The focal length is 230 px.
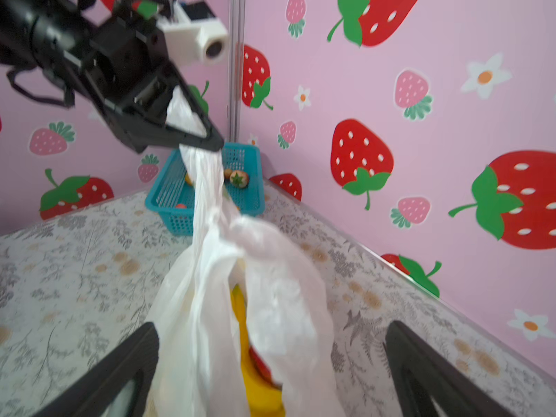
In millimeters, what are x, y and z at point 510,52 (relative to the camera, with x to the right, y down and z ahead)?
(369, -231, 374)

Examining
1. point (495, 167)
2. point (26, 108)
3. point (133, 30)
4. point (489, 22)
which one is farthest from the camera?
point (26, 108)

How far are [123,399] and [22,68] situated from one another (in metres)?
0.28

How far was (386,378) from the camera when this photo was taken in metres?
0.41

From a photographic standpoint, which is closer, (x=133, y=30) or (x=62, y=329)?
(x=133, y=30)

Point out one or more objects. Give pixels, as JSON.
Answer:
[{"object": "yellow banana", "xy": [246, 362]}, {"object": "teal mesh basket", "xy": [174, 213]}]

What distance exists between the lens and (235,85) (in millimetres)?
803

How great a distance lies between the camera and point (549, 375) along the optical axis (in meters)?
0.46

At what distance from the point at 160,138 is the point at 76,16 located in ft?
0.35

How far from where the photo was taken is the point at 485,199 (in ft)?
1.50

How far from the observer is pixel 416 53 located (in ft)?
1.49

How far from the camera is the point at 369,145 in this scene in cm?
57.7

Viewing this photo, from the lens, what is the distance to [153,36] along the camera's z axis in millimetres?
172

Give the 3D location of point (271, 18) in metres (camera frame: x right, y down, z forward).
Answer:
(-0.019, -0.500, 0.645)

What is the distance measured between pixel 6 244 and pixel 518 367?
3.485ft

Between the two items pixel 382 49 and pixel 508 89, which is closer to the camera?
pixel 508 89

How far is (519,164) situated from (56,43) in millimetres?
632

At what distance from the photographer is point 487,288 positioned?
0.50 m
